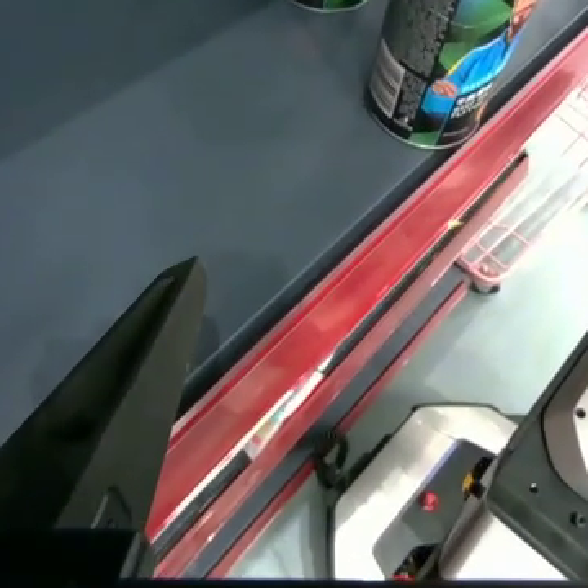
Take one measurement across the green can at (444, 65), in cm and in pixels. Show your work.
True size ≈ 5.9 cm
Opposite edges: (378, 50), (496, 78)
Size in pixels = √((496 − 378)² + (78 − 50)²) = 121 px
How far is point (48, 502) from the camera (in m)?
0.070
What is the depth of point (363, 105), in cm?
29.7
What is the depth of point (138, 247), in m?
0.239
